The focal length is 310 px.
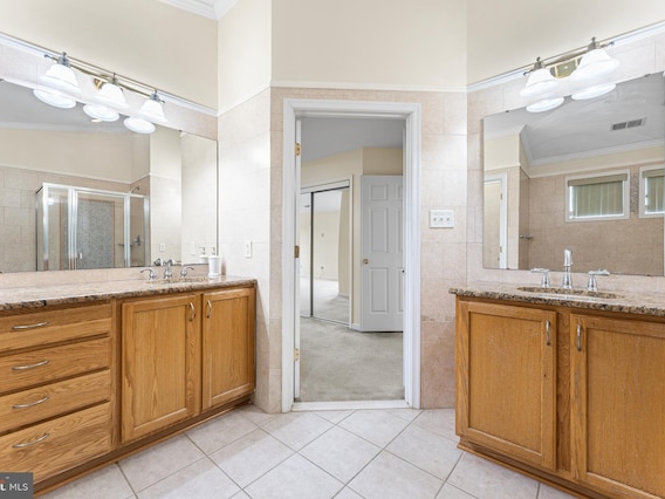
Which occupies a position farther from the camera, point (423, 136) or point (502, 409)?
point (423, 136)

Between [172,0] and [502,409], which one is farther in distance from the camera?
[172,0]

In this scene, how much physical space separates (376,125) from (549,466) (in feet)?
10.5

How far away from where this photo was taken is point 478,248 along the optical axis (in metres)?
2.09

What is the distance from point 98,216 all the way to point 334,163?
3181 mm

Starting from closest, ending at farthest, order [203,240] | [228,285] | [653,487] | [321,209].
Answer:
[653,487] < [228,285] < [203,240] < [321,209]

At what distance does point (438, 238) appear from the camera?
2084 millimetres

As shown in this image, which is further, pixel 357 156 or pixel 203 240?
pixel 357 156

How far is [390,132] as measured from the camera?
3.69 metres

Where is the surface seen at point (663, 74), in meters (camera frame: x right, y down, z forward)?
(1.69, -0.89, 1.60)

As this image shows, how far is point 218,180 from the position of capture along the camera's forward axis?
241cm

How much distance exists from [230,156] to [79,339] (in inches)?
59.9

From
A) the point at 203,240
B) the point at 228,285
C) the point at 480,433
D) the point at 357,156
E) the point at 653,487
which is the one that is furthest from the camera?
the point at 357,156

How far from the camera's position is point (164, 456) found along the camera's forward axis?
5.24ft

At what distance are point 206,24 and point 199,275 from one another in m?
1.98

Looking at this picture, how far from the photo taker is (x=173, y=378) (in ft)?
5.52

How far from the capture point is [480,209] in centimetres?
209

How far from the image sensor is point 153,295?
5.24 ft

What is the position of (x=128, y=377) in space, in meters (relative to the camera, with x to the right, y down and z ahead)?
(-1.02, 0.64, 1.51)

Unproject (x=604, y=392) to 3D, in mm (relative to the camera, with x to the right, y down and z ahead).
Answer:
(1096, 579, 1256)

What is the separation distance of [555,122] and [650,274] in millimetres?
985

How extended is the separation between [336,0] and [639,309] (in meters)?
2.39

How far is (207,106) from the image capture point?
2394 millimetres
